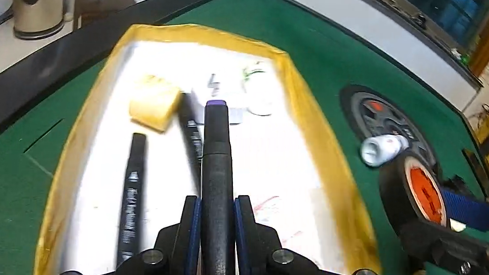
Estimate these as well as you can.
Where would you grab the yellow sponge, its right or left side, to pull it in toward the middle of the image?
Right.

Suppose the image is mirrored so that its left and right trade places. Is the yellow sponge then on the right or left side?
Right.

